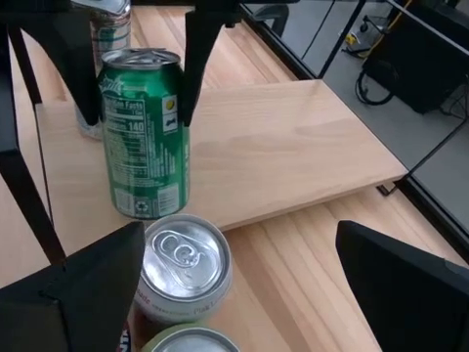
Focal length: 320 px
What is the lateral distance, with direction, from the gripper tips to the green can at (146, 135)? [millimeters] Left: 57 mm
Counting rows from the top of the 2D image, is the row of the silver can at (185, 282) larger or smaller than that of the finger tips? Larger
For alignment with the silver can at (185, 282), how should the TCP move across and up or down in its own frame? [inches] Left: 1.1 in, down: 2.5 in
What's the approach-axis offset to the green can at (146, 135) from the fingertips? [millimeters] ~114 mm
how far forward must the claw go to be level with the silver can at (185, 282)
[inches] ~2.1 in
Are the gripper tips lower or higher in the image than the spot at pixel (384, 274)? Higher
